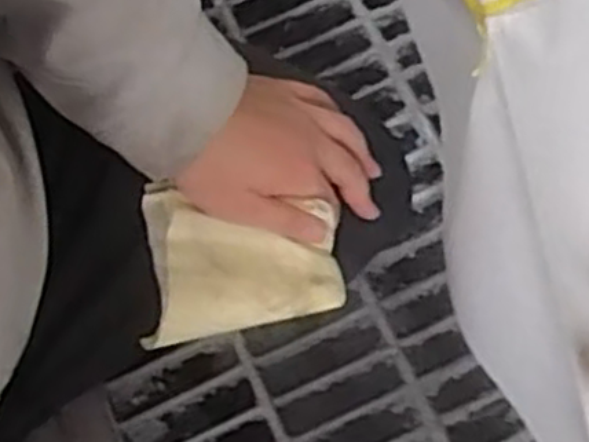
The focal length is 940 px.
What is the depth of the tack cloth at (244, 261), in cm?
59.7
